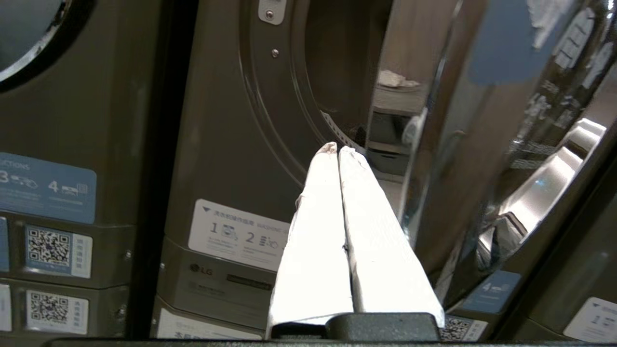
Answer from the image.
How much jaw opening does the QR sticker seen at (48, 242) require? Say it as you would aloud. sixty-three millimetres
